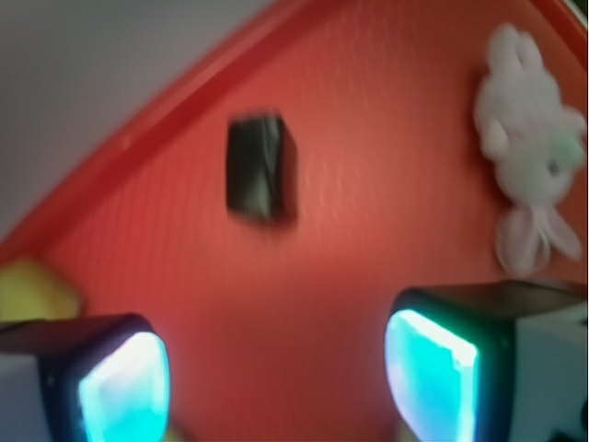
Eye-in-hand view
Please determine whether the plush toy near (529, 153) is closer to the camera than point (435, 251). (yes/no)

Yes

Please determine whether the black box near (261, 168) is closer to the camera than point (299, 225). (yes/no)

Yes

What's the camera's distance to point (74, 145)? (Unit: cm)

16.2 centimeters or so.

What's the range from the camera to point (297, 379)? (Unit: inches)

Maybe 6.0 inches.

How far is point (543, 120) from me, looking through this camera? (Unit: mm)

It's 120 millimeters away.

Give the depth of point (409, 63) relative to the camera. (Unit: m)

Looks like 0.154 meters.

